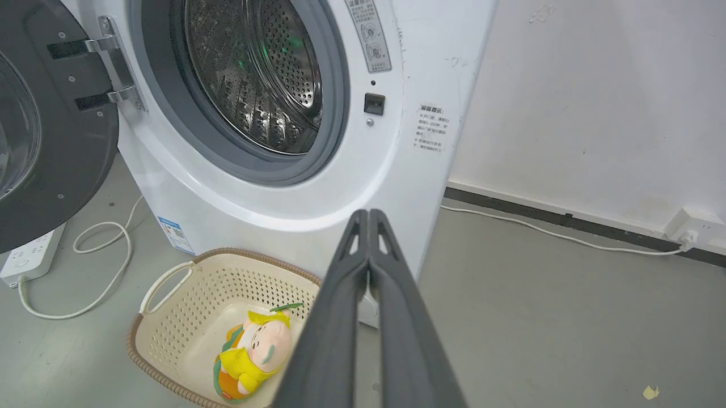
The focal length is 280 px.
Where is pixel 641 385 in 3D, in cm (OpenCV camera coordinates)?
(56.6, 37.0, 51.3)

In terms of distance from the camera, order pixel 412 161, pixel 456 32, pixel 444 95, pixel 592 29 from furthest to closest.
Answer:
1. pixel 592 29
2. pixel 412 161
3. pixel 444 95
4. pixel 456 32

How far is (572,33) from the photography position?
1.940 ft

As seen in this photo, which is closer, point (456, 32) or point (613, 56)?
point (456, 32)

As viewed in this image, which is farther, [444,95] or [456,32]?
[444,95]

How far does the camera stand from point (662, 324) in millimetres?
610

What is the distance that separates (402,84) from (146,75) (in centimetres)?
40.4

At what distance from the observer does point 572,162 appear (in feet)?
2.45

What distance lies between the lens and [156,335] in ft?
1.54

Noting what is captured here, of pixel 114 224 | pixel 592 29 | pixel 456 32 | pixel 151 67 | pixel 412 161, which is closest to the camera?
pixel 456 32

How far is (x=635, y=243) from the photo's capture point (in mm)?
789

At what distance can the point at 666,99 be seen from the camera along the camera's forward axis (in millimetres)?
588

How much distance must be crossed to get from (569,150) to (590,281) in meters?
0.35

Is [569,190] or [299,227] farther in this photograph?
[569,190]

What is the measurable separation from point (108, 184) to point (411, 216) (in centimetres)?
115.9

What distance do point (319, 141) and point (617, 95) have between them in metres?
0.73

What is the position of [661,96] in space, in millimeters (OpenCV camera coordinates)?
(685, -240, 589)

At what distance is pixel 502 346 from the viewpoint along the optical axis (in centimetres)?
58.0

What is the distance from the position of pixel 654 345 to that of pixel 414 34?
0.84 metres

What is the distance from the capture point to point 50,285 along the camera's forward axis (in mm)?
644

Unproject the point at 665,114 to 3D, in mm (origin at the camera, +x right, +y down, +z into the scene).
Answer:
(712, -202, 605)

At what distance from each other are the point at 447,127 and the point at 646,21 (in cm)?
63.9

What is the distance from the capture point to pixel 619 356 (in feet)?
1.83
